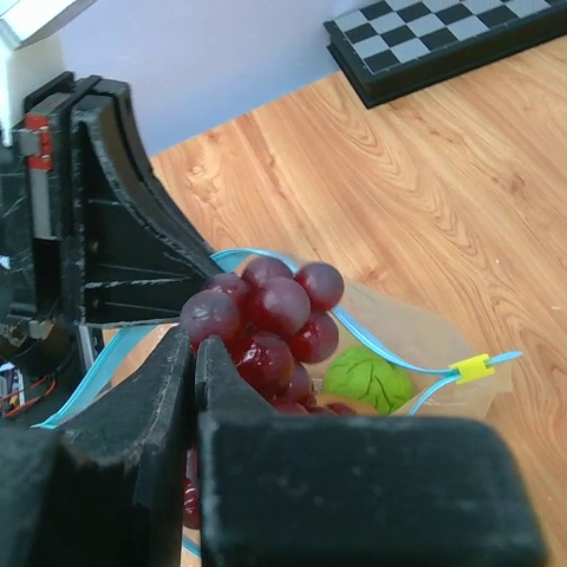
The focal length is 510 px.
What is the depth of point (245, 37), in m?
0.677
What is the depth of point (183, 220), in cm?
23.4
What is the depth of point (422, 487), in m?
0.032
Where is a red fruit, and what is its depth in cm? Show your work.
Position in the image: (319, 278)
Edge pixels: (310, 263), (334, 305)
Span in the image = sqrt((334 - 310)^2 + (305 - 263)^2) = 48 px
Actual span: about 1.8 cm
Depth = focal length * actual span / span in the image = 510 * 1.8 / 48 = 19.1 cm
